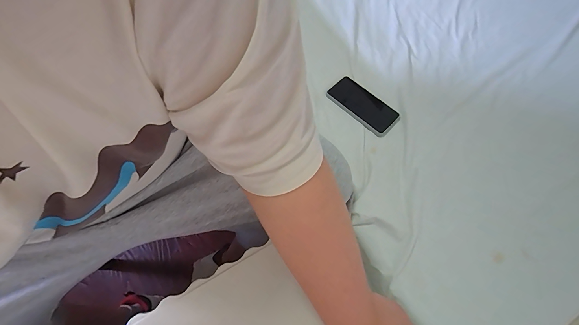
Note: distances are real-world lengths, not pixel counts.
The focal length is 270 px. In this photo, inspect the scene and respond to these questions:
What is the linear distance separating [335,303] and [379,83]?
0.512 m

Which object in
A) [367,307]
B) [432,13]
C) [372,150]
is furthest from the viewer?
[432,13]

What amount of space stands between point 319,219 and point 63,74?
192 mm

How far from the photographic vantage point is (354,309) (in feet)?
0.899

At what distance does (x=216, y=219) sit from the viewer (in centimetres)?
41.6

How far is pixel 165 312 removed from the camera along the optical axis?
0.343m

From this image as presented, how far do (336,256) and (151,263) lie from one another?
830 mm

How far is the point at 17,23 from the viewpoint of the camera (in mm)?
121

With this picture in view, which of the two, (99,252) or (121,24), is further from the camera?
(99,252)

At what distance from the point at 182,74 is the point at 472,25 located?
825mm

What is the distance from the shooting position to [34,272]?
1.166 feet

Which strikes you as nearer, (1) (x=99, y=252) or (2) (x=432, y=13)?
(1) (x=99, y=252)

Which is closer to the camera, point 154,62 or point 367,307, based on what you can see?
point 154,62

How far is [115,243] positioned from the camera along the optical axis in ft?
1.258

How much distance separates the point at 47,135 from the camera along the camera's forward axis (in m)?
0.163

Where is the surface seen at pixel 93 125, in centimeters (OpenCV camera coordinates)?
(-13.0, -2.5, 18.0)

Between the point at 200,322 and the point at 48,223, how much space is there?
20.5 cm

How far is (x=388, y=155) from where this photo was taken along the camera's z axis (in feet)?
1.880

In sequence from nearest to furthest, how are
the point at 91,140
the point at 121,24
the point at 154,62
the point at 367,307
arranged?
the point at 121,24 < the point at 154,62 < the point at 91,140 < the point at 367,307

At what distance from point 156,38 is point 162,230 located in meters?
0.318

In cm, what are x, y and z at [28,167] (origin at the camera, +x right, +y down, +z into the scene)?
(-19.2, 0.4, 20.0)

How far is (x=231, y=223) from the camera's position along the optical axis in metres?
0.435

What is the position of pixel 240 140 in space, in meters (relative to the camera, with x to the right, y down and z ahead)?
(-0.035, -0.016, 0.194)
